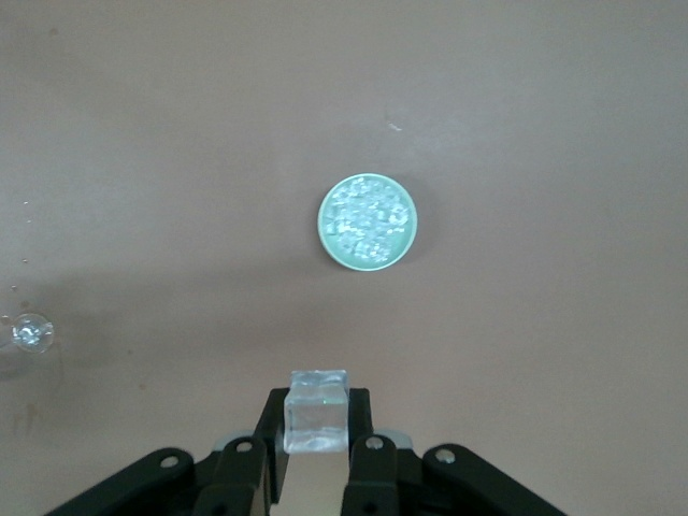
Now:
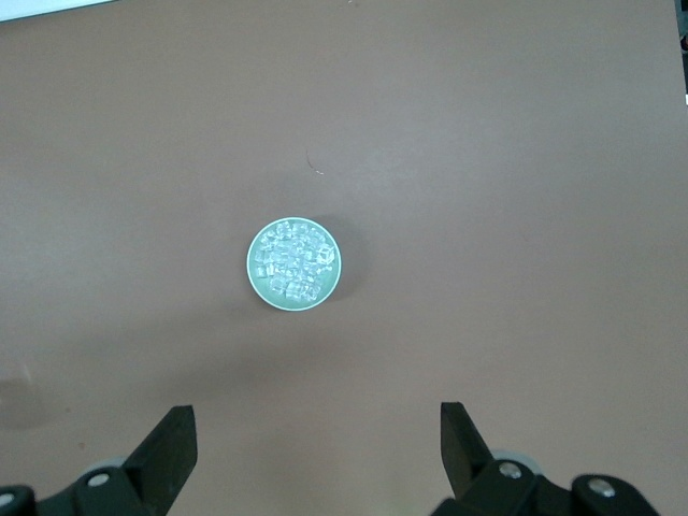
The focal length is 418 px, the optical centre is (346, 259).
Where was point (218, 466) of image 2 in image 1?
hidden
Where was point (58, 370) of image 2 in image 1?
[123, 313]
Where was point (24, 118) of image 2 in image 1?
[98, 55]
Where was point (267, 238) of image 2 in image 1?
[340, 193]
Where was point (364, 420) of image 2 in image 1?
[421, 386]
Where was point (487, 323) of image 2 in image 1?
[557, 297]
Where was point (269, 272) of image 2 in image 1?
[339, 229]
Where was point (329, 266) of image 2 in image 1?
[401, 227]
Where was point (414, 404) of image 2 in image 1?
[473, 374]
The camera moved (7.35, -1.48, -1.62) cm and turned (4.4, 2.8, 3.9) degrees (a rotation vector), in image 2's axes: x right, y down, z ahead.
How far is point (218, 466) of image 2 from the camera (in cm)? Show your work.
Same point in image 1: hidden, so can't triangulate
Estimated depth: about 67.4 cm
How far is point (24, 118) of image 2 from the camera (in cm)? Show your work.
Same point in image 1: (98, 55)
Lens distortion: small
With the camera's turn undone = (98, 55) rotated by (-4.4, -2.8, -3.9) degrees = (66, 105)
Disparity in x = 66 - 24 = 42 px
Pixels from centre = 66 - 346 = -280 px
Depth = (focal length * move right - pixels from centre * move ahead) / disparity = (418 * 7.35 - (-280) * (-1.62)) / 42 = (3072.3 - 453.6) / 42 = 2618.7 / 42 = 62.3 cm
